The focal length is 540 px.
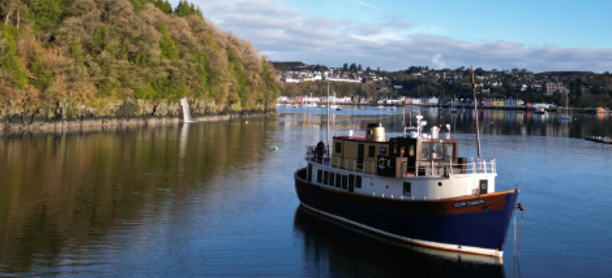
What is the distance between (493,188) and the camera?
2893 centimetres

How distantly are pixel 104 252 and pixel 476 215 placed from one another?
18.4m

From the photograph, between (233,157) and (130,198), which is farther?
(233,157)

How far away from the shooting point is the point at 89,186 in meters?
45.6

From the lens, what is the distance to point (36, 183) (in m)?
45.8

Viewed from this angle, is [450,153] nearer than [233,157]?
Yes

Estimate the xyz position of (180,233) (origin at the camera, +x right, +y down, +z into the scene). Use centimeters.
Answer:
(-705, 536, 3180)

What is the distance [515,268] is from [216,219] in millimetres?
18532

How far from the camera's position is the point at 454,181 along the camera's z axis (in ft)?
91.5

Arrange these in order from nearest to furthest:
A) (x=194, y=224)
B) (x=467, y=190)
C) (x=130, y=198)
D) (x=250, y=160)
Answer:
(x=467, y=190) → (x=194, y=224) → (x=130, y=198) → (x=250, y=160)

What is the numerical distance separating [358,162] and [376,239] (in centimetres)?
479

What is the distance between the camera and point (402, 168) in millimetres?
29464

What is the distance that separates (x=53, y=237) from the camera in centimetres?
3012

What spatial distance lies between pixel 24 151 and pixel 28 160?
23.1 feet

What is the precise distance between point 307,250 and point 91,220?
13.9 meters

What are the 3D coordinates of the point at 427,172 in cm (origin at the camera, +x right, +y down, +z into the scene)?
(657, 180, 2902)

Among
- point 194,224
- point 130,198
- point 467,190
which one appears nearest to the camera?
point 467,190

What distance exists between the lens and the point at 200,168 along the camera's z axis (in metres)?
58.2

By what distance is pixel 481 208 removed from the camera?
25.9 metres

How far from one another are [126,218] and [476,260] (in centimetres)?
2129

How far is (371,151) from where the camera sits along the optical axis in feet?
106

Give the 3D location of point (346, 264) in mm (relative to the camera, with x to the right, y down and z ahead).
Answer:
(2063, 6223, 27064)

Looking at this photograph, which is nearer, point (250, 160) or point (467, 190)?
point (467, 190)
